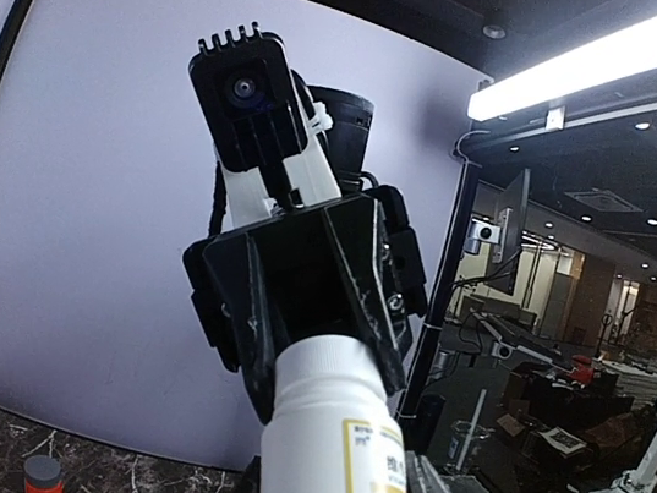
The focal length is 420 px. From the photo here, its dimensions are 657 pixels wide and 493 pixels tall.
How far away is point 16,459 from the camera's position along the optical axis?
0.505 meters

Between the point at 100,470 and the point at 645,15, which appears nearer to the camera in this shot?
the point at 645,15

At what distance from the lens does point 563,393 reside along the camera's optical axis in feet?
9.877

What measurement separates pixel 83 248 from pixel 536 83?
818 millimetres

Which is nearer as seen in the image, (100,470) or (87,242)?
(100,470)

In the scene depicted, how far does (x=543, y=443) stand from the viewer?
263.1 cm

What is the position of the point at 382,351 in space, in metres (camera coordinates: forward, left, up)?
(0.106, -0.014, -0.027)

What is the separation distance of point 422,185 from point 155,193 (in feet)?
1.688

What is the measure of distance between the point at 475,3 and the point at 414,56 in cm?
198.1

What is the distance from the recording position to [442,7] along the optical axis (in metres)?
2.255

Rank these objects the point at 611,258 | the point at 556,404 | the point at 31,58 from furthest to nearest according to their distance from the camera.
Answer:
1. the point at 611,258
2. the point at 556,404
3. the point at 31,58

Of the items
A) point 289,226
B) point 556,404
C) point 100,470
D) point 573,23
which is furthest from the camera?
point 556,404

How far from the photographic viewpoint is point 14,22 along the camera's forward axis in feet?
2.014

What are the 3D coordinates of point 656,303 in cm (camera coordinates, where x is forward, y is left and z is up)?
(419.4, -419.2, -71.1)

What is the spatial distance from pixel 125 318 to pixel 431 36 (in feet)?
8.738

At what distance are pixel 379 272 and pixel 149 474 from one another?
2.356ft

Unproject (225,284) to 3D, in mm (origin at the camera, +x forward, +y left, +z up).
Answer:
(137, 34, -13)

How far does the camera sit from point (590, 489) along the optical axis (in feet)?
7.422

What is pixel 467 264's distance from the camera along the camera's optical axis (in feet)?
2.755

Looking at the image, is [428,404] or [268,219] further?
[428,404]

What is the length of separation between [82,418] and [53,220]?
409mm

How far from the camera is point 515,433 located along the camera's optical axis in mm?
2970

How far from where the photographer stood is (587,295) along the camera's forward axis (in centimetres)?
435.1
